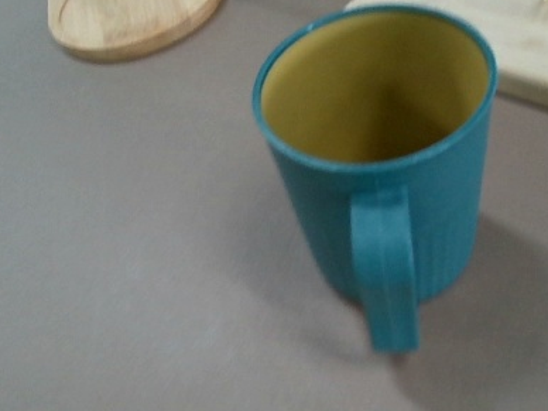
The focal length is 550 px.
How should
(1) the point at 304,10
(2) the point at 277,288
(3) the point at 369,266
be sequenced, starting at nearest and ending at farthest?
1. (3) the point at 369,266
2. (2) the point at 277,288
3. (1) the point at 304,10

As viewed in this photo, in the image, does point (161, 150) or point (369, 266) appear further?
point (161, 150)

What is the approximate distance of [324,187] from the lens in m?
0.176

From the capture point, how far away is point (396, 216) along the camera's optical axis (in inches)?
6.45

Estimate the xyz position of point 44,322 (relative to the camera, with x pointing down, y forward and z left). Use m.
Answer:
(0.058, 0.279, 0.113)

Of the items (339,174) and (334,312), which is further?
(334,312)

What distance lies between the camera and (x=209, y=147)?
33.0 centimetres

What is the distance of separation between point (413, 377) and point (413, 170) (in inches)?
3.71

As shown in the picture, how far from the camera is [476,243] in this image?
24.3 cm

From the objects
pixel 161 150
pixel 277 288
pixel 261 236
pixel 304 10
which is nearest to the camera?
pixel 277 288

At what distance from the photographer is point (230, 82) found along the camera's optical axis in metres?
0.364

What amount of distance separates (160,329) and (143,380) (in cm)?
2.5

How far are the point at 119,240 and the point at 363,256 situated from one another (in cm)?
17.4

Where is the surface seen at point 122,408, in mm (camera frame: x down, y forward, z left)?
(88, 238, 65)

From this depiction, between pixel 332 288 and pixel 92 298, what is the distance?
0.122 m

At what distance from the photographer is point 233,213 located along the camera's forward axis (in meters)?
0.293

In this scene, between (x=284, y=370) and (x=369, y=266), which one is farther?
(x=284, y=370)

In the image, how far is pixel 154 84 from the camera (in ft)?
1.256

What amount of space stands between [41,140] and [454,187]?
0.942 ft

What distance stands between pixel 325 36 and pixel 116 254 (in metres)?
0.159

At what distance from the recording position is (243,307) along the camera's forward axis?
0.254 meters

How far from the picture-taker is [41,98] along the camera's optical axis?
0.405m

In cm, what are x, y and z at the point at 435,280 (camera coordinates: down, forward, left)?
(3.1, 22.1, -6.7)
